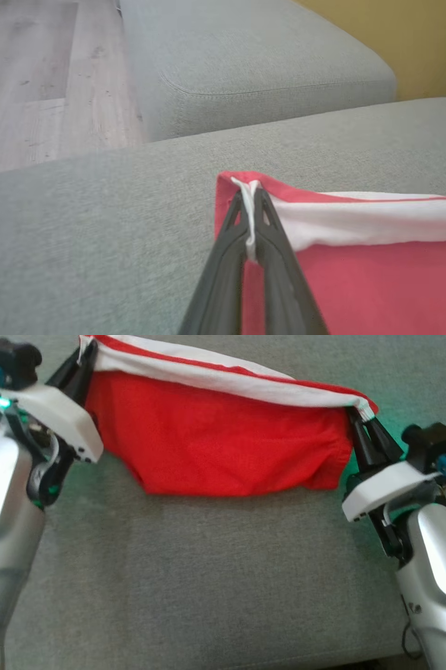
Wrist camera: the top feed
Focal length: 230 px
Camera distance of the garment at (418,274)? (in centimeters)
About 12.5 centimeters
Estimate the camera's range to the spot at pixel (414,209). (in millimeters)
About 129 millimeters
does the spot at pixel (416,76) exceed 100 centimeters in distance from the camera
No
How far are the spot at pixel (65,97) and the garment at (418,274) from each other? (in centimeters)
About 108.9 centimeters
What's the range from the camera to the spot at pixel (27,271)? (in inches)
About 5.4 inches
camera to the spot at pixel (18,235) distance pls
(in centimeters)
About 15.5 centimeters
